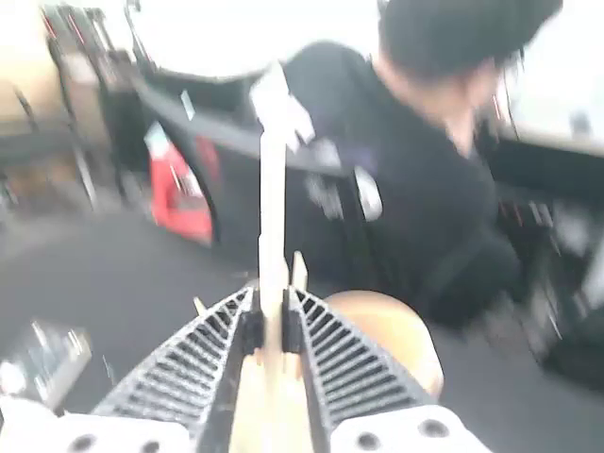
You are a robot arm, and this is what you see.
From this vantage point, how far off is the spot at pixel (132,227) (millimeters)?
644 millimeters.
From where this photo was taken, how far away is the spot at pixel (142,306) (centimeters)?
50.8 centimeters.
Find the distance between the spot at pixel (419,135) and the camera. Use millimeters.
553 millimeters.
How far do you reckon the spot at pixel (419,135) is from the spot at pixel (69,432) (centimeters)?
53.9 centimeters.
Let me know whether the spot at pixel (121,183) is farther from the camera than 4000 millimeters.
No.
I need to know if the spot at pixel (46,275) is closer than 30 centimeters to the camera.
No.
